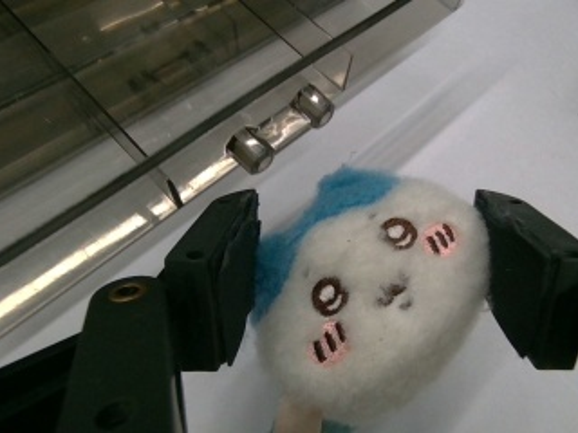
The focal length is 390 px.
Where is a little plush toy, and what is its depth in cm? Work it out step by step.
Pixel: (372, 269)
Edges: (257, 300), (481, 300)
Size in pixels = 481 - 257 = 224 px
True size ≈ 4.7 cm
Depth = focal length * true size / size in pixels = 390 * 4.7 / 224 = 8.2 cm
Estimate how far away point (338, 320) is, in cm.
7.5
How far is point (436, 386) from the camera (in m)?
0.136
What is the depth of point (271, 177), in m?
0.163
